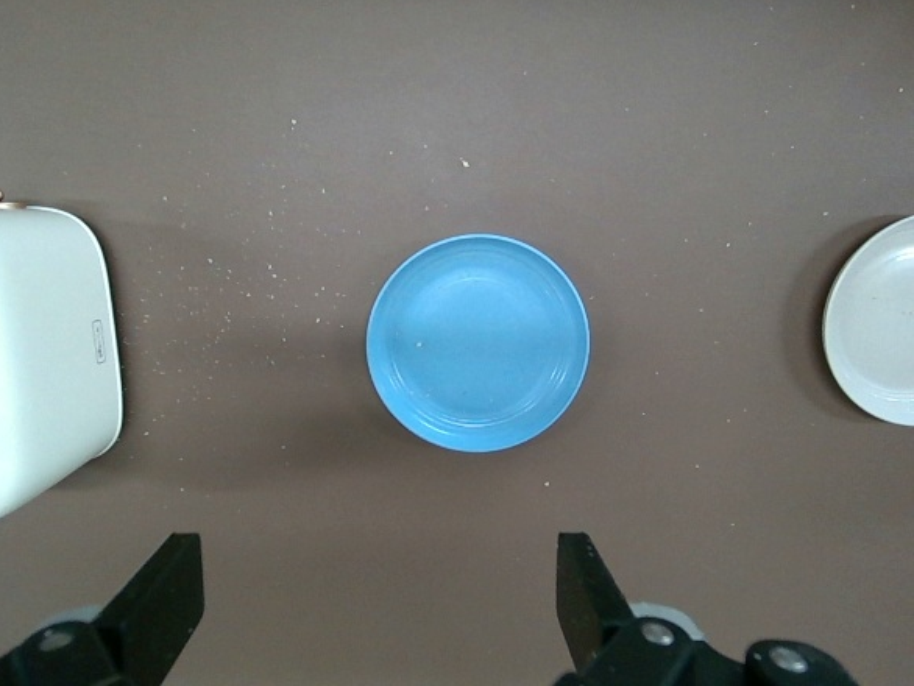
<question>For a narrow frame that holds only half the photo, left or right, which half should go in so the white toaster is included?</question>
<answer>left</answer>
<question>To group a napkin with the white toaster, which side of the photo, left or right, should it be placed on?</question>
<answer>left</answer>
